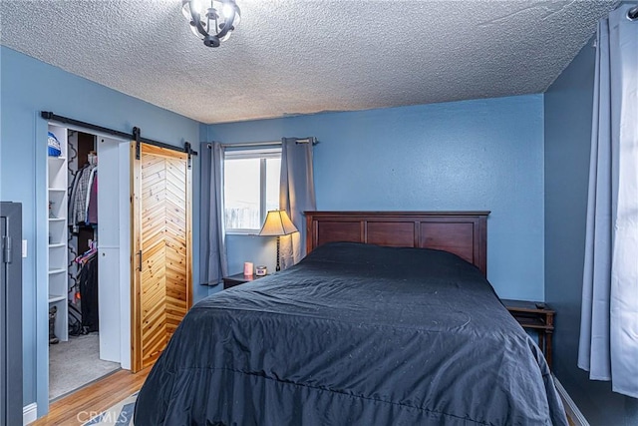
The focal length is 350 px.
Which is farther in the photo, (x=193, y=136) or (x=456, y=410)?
(x=193, y=136)

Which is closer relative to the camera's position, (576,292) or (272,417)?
(272,417)

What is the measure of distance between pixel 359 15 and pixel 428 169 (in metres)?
1.83

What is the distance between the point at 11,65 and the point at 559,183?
12.6 ft

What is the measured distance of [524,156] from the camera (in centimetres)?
311

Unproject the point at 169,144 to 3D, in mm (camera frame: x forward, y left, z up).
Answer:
(3652, 1540, 711)

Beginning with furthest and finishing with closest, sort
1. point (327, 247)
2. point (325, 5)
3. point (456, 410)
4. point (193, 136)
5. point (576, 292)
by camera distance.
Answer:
point (193, 136)
point (327, 247)
point (576, 292)
point (325, 5)
point (456, 410)

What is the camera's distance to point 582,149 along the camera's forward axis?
2199 mm

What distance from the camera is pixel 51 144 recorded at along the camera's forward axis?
3504mm

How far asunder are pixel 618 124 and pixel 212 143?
3.59 metres

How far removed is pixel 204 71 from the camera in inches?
103

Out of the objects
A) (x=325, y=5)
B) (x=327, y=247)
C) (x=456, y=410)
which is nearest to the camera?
(x=456, y=410)

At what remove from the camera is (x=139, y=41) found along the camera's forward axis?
85.2 inches

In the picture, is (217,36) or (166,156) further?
(166,156)

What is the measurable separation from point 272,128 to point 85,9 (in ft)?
7.39

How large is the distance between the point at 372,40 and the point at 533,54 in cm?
111

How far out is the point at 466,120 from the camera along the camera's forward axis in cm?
328

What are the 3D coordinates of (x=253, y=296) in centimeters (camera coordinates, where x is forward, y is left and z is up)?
(208, 38, -49)

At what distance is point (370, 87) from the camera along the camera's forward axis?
2.93m

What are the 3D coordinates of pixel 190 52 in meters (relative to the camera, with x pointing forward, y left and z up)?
(2.31, 0.84, 1.05)

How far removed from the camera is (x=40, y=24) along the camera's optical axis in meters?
1.97

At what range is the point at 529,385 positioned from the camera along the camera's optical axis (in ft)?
4.59

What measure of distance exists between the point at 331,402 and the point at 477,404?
2.02ft
